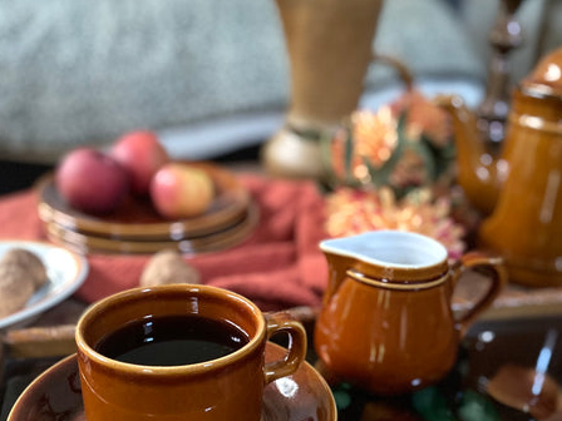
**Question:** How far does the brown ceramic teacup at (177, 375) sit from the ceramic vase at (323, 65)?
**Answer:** 50.4 cm

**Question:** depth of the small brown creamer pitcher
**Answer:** 57.5 cm

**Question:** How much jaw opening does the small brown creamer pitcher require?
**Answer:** 10.1 cm

